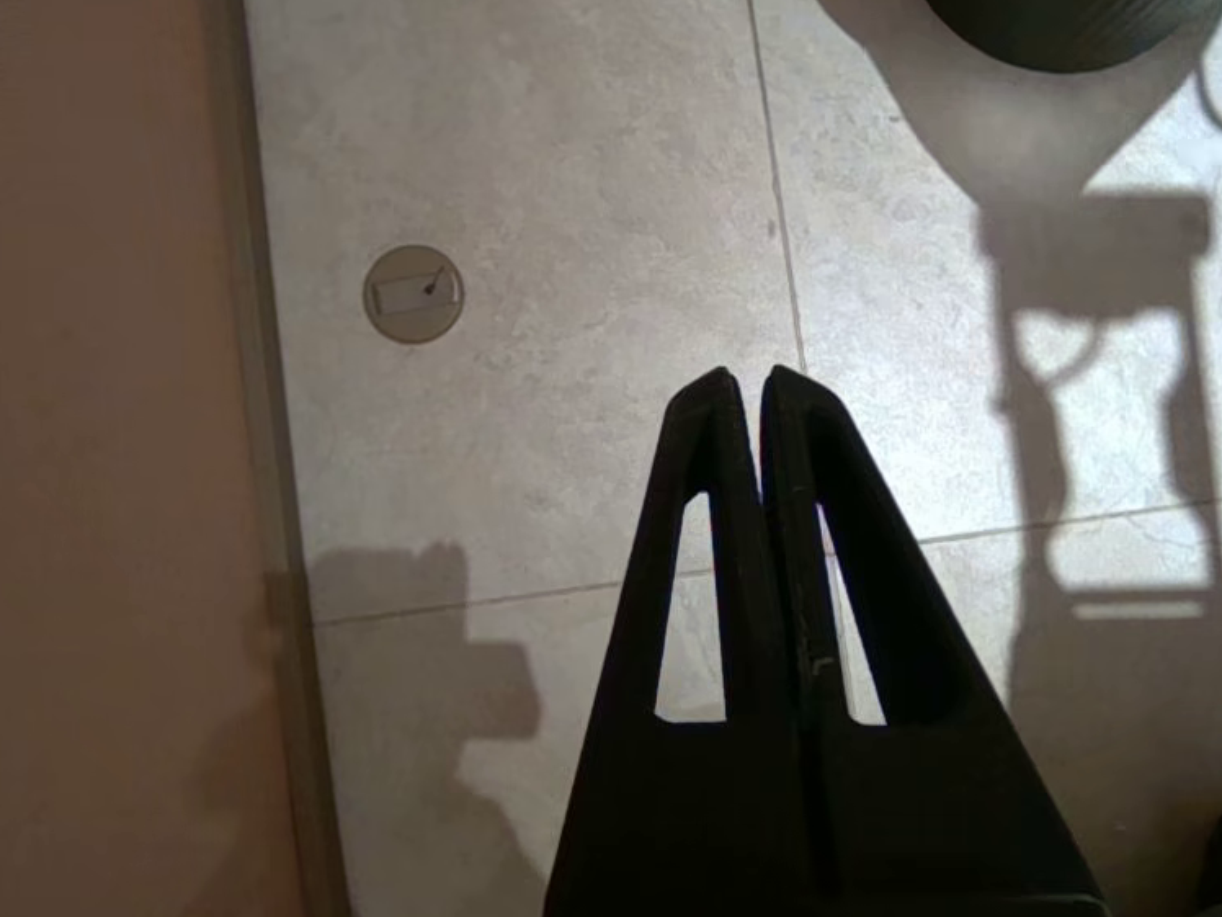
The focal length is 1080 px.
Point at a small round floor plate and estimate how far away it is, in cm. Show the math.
Position in the image: (412, 281)
Opposite edges: (363, 295), (463, 295)
Span in the image = 463 − 363 = 100 px
Real span ≈ 5.8 cm
Depth = focal length × real span ÷ span in the image = 1080 × 5.8 ÷ 100 = 62.6 cm
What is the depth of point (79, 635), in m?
0.39
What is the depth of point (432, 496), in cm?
62.2
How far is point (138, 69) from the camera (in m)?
0.48
